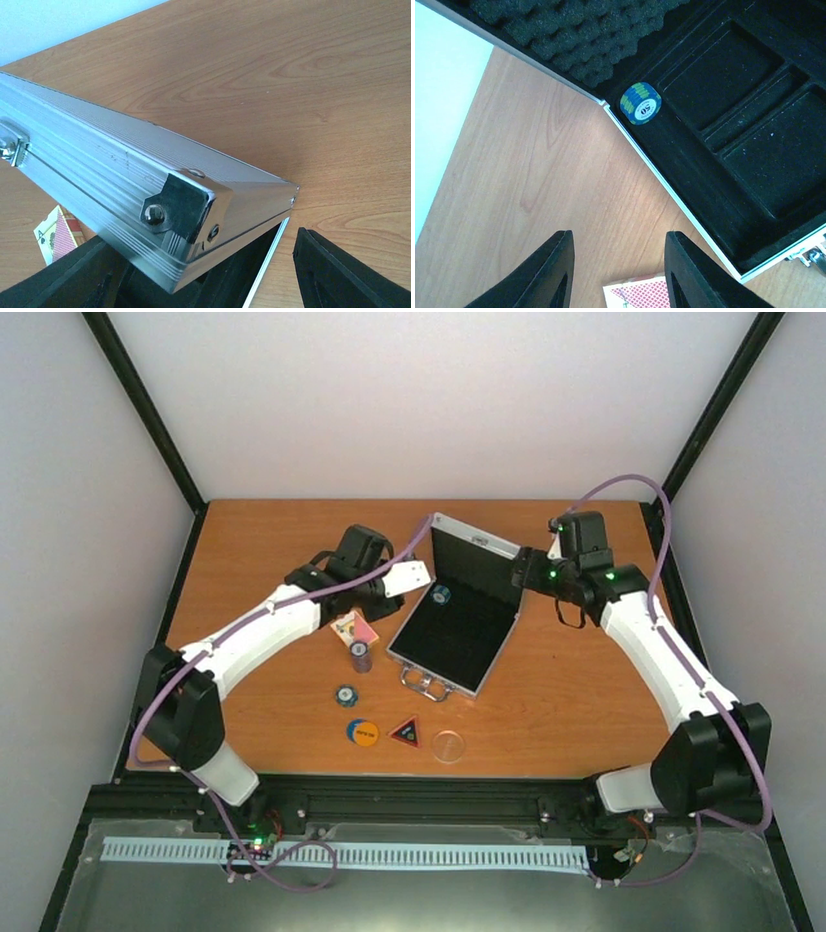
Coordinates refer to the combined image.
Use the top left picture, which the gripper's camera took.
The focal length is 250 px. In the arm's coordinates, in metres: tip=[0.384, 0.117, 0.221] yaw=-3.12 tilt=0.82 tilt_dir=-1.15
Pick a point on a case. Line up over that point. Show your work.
Case: pixel (128, 173)
Spot straight below the gripper: (208, 242)
Gap right in the picture ~ -0.015 m
Gap up in the picture ~ 0.021 m
Picture right, in the arm's axes = (cos(yaw), sin(yaw)) = (cos(-3.12), sin(-3.12)) = (-1.000, -0.022)
Picture up, in the arm's axes = (-sin(yaw), cos(yaw)) = (0.022, -1.000)
Move = gap right * picture right + gap up * picture up = -0.015 * (-1.000, -0.022) + 0.021 * (0.022, -1.000) = (0.015, -0.021) m
Goal = tip + move = (0.384, 0.117) + (0.015, -0.021) = (0.399, 0.096) m
Length of the move = sqrt(0.015**2 + (-0.021)**2) = 0.026 m
Lined up already (within 0.02 m)? 0.026 >= 0.02, so no
